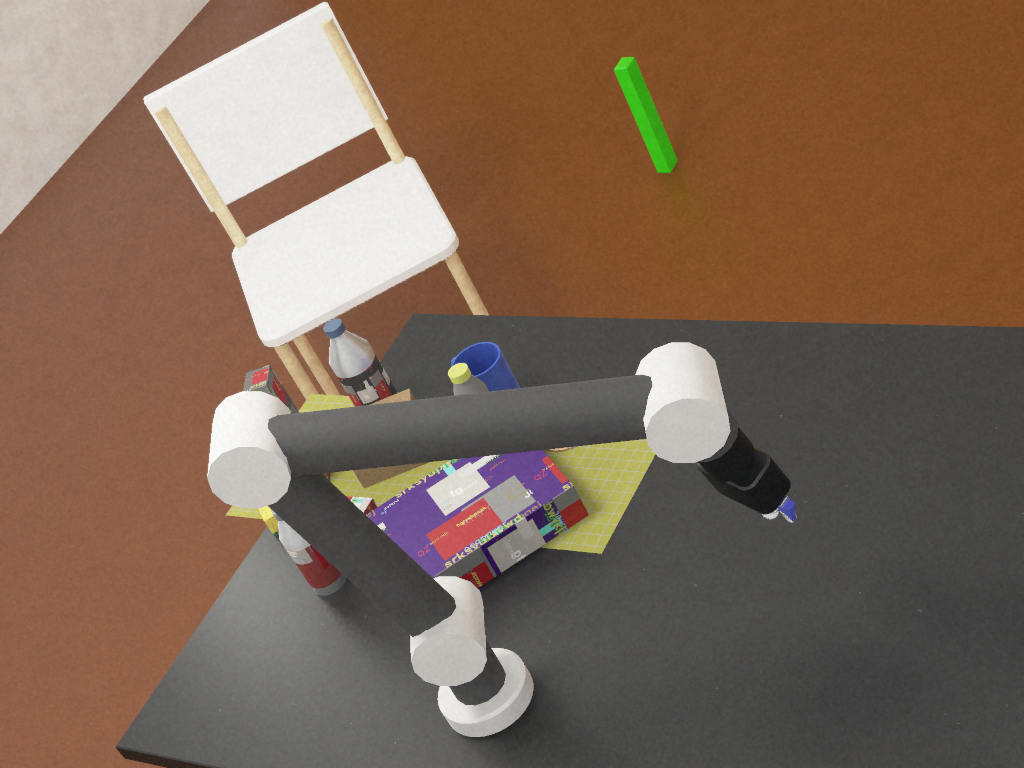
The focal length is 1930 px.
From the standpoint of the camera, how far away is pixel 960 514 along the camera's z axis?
2344 mm

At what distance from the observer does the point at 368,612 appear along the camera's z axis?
8.646 ft

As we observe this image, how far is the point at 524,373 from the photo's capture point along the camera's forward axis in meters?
2.897

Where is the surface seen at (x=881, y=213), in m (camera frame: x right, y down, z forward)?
(0.784, -0.362, 4.092)

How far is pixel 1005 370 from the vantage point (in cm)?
249.8

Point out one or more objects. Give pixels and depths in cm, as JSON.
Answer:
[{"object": "box", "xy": [481, 514], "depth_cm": 260.0}]

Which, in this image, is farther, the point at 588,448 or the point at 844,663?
the point at 588,448

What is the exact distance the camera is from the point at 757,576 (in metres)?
2.400

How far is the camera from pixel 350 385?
287.5cm

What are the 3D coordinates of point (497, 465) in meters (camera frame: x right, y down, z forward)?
(-0.020, 0.113, 2.664)

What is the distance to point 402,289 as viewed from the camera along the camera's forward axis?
4.601 metres

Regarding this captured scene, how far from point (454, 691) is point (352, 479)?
57.2cm

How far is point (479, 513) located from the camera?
2.603 m

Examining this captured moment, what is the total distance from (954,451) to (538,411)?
640 millimetres

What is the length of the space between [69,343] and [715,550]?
295.1 cm

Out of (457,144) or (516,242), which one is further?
(457,144)

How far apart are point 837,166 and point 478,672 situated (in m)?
2.261

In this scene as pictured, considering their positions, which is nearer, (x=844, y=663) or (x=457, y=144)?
(x=844, y=663)
